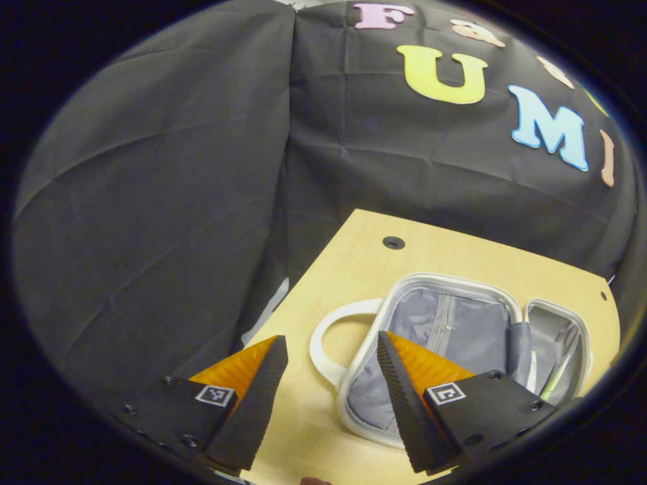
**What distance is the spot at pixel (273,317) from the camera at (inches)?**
approx. 14.6 in

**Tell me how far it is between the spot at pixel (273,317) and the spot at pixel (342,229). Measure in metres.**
approx. 0.378 m

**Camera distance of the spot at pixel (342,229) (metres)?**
approx. 0.652 m

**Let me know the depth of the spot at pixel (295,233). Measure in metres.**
approx. 1.354 m

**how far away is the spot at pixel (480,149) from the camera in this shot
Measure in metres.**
approx. 0.592 m

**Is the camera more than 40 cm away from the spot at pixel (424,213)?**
yep

